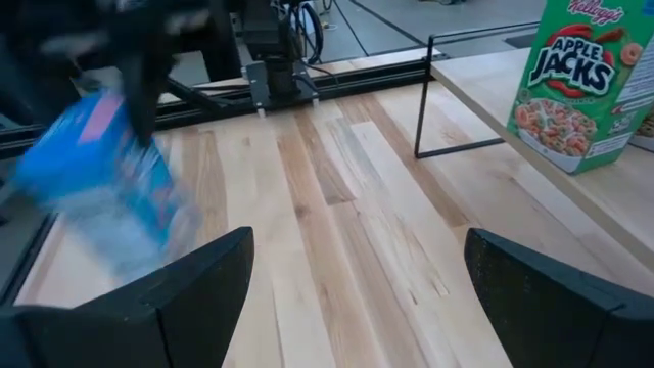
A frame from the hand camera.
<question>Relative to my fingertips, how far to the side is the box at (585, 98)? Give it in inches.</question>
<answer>right by 6.3</answer>
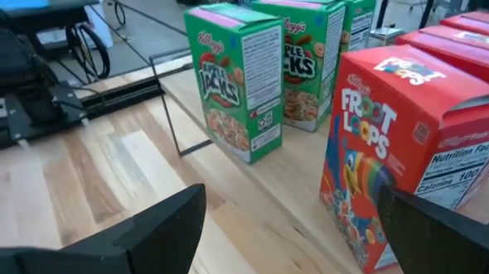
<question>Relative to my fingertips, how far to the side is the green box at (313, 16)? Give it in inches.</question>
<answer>right by 1.0</answer>
